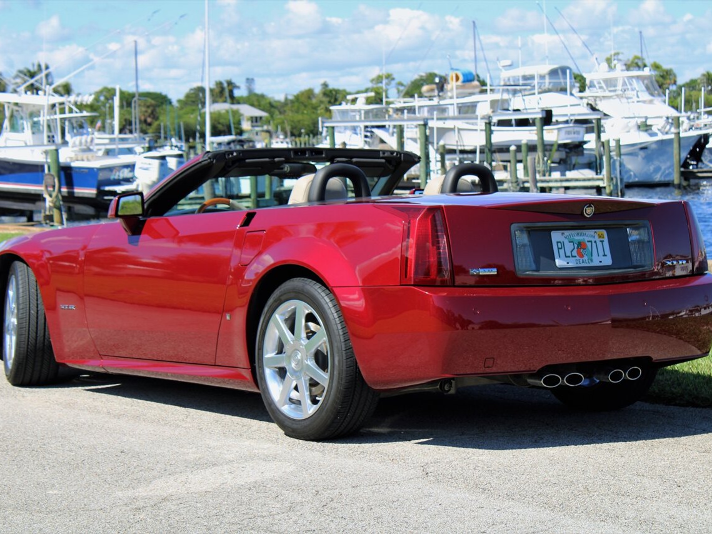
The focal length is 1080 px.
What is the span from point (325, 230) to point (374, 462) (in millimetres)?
1076

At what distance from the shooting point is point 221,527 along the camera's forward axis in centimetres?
378

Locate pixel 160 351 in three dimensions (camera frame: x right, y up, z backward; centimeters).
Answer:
(-106, -46, -587)

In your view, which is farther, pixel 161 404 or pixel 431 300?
pixel 161 404

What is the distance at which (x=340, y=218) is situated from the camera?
4.91 metres

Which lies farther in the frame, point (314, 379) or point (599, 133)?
point (599, 133)

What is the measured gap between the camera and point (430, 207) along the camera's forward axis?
183 inches

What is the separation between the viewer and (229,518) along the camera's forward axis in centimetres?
387

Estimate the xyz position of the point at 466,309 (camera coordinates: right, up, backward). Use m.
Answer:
(0.46, -0.18, -4.49)

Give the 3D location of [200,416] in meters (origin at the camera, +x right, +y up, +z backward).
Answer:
(-0.85, -0.81, -5.86)

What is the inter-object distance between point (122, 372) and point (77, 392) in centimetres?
66

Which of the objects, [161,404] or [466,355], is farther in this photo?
[161,404]

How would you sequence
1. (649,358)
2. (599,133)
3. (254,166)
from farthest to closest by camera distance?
1. (599,133)
2. (254,166)
3. (649,358)

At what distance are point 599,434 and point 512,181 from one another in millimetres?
30089

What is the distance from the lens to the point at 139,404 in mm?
6303

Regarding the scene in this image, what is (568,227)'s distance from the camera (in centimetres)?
484

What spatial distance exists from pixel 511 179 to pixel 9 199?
19.8 meters

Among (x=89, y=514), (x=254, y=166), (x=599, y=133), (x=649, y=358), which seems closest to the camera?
(x=89, y=514)

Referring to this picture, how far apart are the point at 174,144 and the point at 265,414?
65.0 metres

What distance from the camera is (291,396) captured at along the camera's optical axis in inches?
203

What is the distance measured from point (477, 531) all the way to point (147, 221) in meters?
3.12

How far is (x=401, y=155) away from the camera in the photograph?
267 inches

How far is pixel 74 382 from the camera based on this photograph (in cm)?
716
